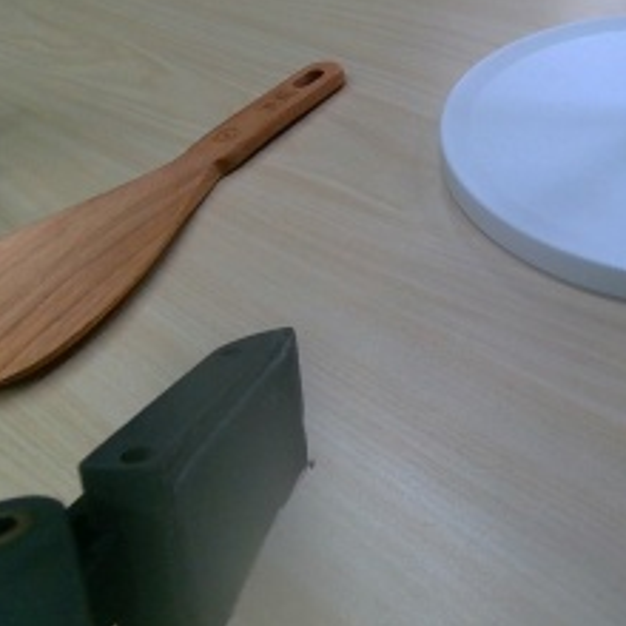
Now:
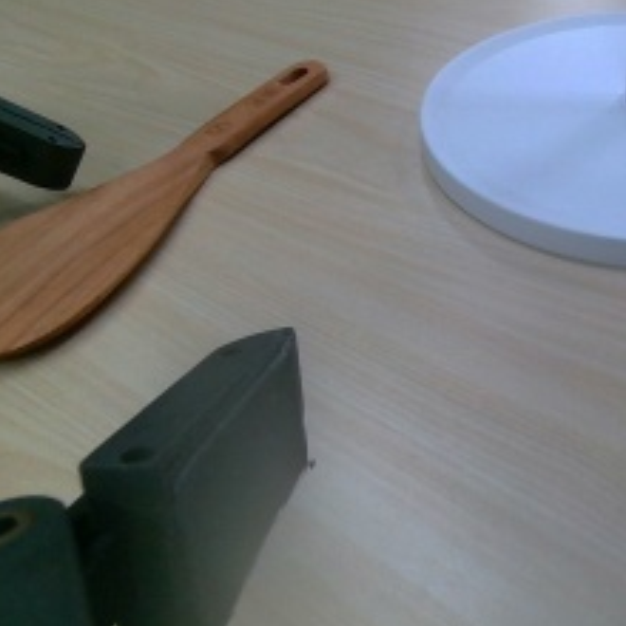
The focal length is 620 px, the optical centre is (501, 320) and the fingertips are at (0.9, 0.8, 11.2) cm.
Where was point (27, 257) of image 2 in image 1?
[18, 274]
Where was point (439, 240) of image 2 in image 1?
[456, 267]
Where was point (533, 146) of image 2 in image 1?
[561, 164]
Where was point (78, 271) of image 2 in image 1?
[70, 293]
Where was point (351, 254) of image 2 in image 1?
[361, 280]
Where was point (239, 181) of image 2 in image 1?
[245, 194]
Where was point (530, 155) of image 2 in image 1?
[558, 174]
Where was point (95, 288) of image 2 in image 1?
[87, 312]
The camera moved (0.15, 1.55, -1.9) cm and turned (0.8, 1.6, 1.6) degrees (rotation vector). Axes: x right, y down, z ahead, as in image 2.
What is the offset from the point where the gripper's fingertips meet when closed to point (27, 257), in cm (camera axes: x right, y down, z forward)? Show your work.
Match in image 1: (18, 274)
Lens distortion: small
Without the rotation = (18, 274) rotated by (-0.8, -1.6, -1.6) degrees = (-11, 296)
Disparity in y = 296 − 257 = 39 px
Pixels from centre = 296 − 320 = -24 px
Depth = (focal length × move down − pixels from centre × move ahead) / disparity = (620 × 1.55 − (-24) × (-1.9)) / 39 = (961 − 45.6) / 39 = 915.4 / 39 = 23.5 cm
Right of the camera ≈ -18.2 cm
Down from the camera ≈ -2.4 cm
Offset = (right, down, depth) − fingertips = (-18.2, -2.4, 23.5) − (0.9, 0.8, 11.2) = (-19.1, -3.2, 12.3) cm
Between the fingers? no
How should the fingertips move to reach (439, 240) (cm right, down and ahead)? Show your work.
Match in image 1: (456, 267)
Lens distortion: small
Without the rotation = (456, 267) rotated by (-0.8, -1.6, -1.6) degrees = (437, 277)
Disparity in y = 277 − 240 = 37 px
Pixels from centre = 277 − 320 = -43 px
Depth = (focal length × move down − pixels from centre × move ahead) / disparity = (620 × 1.55 − (-43) × (-1.9)) / 37 = (961 − 81.7) / 37 = 879.3 / 37 = 23.8 cm
Right of the camera = (x − centre x) × depth / focal length = (439 − 501) × 23.8 / 620 = -2.4 cm
Down from the camera = (y − centre y) × depth / focal length = (240 − 320) × 23.8 / 620 = -3.1 cm
Offset = (right, down, depth) − fingertips = (-2.4, -3.1, 23.8) − (0.9, 0.8, 11.2) = (-3.3, -3.9, 12.6) cm
Between the fingers? no
